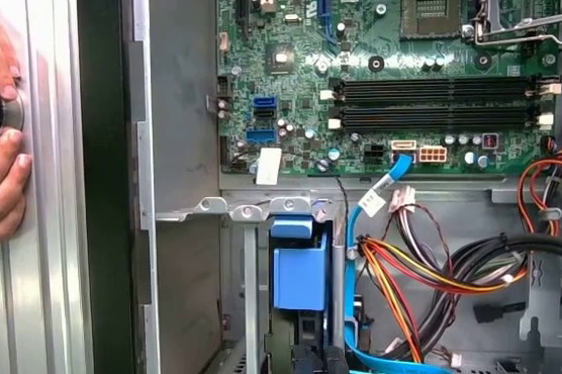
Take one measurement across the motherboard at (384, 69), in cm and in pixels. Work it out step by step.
Actual span ≈ 24.3 cm
Endpoints: (218, 69), (557, 69)
Span in pixels = 557 - 218 = 339 px
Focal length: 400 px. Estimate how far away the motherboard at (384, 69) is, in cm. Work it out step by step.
Distance = focal length * actual span / span in pixels = 400 * 24.3 / 339 = 28.7 cm
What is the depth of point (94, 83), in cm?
15.7
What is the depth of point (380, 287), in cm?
24.9
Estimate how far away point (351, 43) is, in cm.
29.2
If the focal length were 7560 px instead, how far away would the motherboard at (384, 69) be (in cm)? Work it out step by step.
Distance = focal length * actual span / span in pixels = 7560 * 24.3 / 339 = 541.9 cm
